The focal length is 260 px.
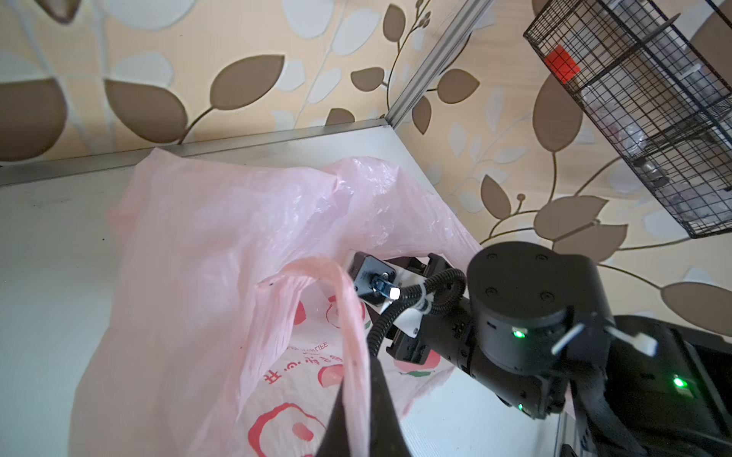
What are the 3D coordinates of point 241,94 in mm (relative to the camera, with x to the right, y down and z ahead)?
(-177, -177, 361)

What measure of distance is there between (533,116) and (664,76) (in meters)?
0.189

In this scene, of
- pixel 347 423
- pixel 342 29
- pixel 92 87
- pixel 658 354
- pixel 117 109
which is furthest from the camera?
pixel 342 29

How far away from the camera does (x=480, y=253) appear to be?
0.187 metres

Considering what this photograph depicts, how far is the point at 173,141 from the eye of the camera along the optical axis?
1.150ft

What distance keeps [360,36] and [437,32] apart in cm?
22.3

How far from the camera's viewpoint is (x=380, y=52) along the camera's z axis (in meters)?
0.474

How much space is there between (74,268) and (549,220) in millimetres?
766

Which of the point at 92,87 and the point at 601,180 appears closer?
the point at 92,87

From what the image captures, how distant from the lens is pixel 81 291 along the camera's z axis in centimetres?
23.3

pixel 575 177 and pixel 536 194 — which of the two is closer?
pixel 575 177

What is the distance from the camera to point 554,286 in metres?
0.157

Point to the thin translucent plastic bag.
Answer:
(221,221)

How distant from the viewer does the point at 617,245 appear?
51.1cm

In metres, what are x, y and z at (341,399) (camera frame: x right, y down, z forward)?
(-0.007, 0.045, 0.071)

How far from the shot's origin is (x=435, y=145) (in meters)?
0.685

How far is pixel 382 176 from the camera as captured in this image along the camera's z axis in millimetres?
265

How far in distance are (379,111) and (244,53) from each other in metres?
0.396
